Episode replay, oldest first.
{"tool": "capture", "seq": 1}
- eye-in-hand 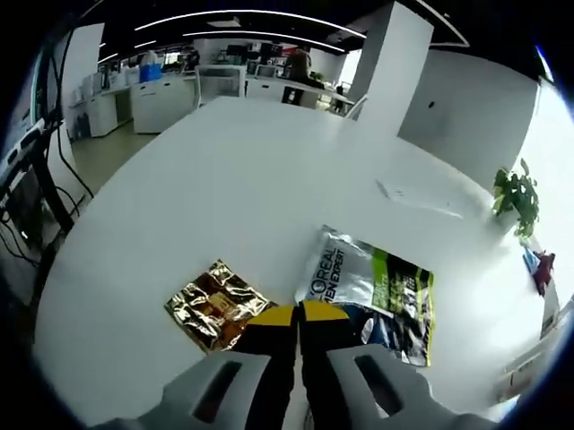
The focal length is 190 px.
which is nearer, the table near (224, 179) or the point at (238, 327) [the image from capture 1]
point at (238, 327)
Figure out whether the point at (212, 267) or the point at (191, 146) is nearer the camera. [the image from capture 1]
point at (212, 267)
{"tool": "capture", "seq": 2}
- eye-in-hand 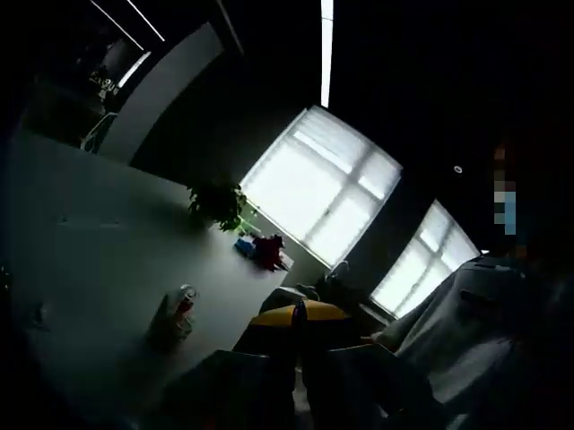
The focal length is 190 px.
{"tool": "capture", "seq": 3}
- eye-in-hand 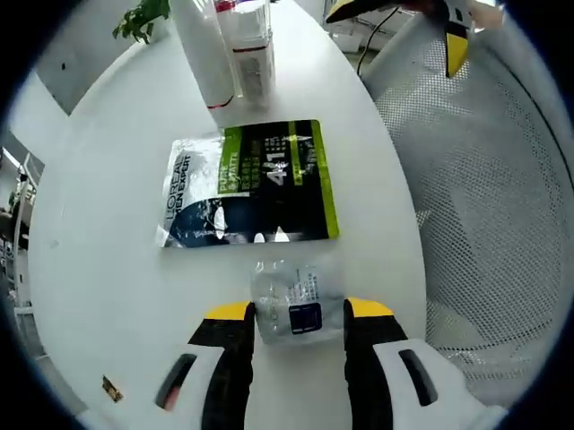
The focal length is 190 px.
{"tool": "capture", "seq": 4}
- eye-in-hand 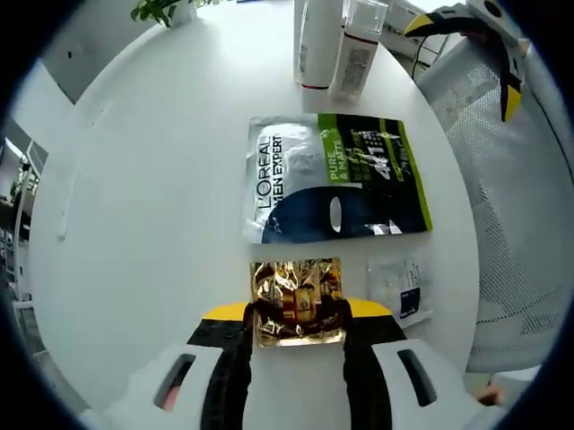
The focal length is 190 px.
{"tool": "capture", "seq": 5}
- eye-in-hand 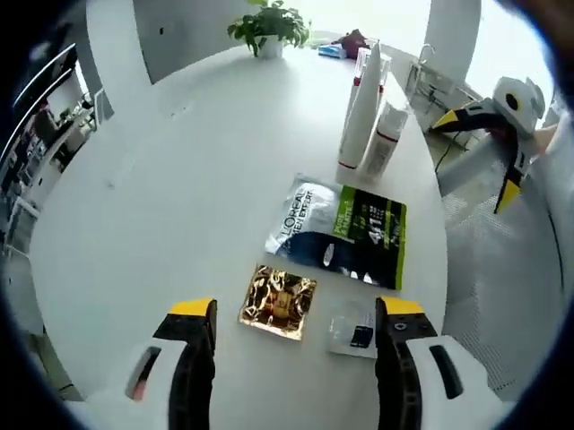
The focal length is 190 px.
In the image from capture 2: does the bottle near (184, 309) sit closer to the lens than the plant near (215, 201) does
Yes.
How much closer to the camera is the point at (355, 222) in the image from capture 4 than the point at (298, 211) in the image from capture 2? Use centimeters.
250.6
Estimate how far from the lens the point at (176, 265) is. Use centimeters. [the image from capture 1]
13.7
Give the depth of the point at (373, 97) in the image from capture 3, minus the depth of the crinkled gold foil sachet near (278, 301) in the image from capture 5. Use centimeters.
5.0
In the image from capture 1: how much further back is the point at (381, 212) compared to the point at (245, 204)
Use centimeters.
4.9
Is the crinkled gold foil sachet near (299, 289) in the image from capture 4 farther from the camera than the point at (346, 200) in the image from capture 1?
No.
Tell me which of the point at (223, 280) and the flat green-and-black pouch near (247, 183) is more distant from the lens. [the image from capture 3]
flat green-and-black pouch near (247, 183)
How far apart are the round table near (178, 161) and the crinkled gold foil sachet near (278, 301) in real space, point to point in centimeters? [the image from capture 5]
27.1
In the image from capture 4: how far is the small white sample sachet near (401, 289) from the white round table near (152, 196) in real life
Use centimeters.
23.2
